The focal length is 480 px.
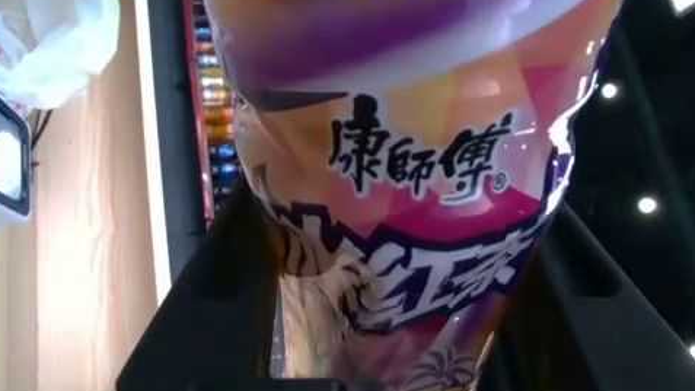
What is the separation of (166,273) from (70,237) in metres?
0.180

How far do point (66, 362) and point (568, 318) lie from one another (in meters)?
0.752

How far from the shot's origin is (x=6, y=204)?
377 millimetres

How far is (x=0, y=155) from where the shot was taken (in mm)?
372

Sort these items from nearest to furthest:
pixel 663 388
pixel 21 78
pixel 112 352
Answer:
pixel 663 388 < pixel 21 78 < pixel 112 352

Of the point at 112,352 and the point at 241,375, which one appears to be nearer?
the point at 241,375

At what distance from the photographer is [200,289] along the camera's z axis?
0.271ft

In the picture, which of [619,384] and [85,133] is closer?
[619,384]

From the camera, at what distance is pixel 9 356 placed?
0.535 meters

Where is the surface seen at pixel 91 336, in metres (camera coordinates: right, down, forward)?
(-0.361, 0.198, 0.685)

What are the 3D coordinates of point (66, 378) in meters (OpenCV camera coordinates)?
(-0.380, 0.247, 0.659)

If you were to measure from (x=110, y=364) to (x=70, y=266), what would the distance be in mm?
154

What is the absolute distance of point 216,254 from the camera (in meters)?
0.089

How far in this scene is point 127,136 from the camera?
0.800m

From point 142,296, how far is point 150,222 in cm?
12.0

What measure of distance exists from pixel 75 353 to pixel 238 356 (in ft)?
2.380

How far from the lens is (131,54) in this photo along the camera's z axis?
33.39 inches

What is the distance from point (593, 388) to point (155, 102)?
779 mm

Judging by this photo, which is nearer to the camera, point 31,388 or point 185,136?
point 31,388

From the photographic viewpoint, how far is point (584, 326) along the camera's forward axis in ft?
0.245

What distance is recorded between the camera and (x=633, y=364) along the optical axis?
69 millimetres

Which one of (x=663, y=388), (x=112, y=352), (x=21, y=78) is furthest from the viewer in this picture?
(x=112, y=352)

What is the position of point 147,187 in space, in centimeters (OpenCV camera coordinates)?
(-29.2, -1.2, 70.4)
